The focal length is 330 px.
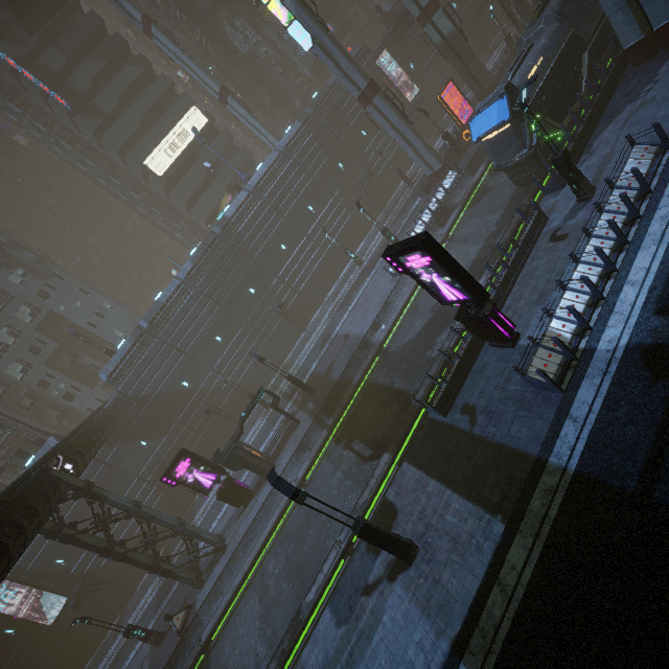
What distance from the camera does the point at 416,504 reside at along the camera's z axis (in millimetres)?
12406

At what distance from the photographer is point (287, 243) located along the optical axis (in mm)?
37312

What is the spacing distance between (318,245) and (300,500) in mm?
32768

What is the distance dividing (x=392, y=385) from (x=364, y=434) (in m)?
3.33

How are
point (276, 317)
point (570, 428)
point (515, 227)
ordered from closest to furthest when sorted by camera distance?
point (570, 428)
point (515, 227)
point (276, 317)

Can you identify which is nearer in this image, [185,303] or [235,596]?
[235,596]

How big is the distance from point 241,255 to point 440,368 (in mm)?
26013

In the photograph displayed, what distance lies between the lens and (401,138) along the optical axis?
29.2 meters

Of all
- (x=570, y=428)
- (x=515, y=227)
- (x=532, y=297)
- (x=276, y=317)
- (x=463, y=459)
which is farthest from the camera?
(x=276, y=317)

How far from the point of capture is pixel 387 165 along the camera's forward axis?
41.8 metres

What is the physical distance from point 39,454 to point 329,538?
2894cm

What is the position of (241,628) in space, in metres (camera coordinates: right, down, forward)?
(-4.96, 15.78, 17.94)

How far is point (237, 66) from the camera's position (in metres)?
47.2

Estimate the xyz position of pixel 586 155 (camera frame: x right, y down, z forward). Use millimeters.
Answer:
(12382, -8793, 16406)

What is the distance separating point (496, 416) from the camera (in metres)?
11.9

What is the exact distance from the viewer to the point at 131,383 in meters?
31.5

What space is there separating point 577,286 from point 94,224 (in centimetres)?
7461

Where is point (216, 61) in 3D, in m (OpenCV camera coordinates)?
(-17.83, -41.45, 50.72)

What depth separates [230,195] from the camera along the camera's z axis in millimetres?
46969

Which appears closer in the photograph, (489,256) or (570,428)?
(570,428)

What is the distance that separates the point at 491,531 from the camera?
385 inches

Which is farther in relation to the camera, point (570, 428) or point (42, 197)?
point (42, 197)

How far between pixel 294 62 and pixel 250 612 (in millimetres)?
64094
